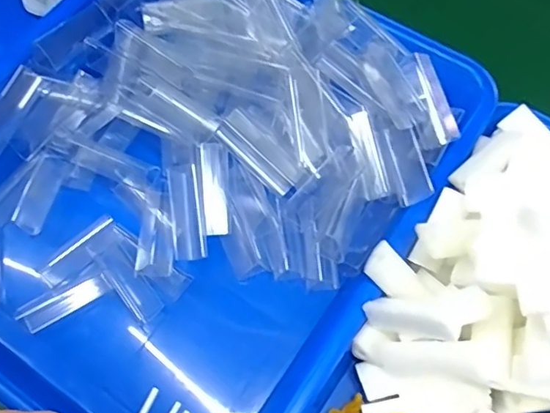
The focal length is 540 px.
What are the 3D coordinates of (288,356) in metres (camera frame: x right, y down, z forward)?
(0.007, 0.087, 0.307)

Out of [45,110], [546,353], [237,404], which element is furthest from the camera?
[45,110]

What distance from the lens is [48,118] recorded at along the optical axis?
329 millimetres

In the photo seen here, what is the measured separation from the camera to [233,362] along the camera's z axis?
305 mm

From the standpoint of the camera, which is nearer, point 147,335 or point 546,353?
point 546,353

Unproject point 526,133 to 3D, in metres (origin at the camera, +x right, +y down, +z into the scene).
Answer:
(0.142, -0.041, 0.325)

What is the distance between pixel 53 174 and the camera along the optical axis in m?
0.334

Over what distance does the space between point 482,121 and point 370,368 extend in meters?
0.169

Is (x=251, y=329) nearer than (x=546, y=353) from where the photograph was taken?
No

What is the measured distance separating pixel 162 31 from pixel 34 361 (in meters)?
0.213

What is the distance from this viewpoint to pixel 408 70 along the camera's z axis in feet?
1.134

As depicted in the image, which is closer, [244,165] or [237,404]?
[237,404]

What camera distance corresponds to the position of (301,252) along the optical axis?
0.328 meters

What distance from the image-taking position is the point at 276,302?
0.320 m

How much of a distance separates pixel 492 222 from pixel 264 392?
0.490 feet

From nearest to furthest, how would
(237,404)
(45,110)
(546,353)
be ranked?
(546,353) < (237,404) < (45,110)

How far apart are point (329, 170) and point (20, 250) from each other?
0.195 meters

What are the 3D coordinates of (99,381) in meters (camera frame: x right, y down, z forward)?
(-0.100, 0.100, 0.295)

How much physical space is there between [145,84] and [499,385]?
259 millimetres

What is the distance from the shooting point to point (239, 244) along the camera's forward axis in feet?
1.053

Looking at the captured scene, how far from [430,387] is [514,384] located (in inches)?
1.70

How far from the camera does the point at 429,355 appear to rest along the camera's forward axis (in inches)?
10.81

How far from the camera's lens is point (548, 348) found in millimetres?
248
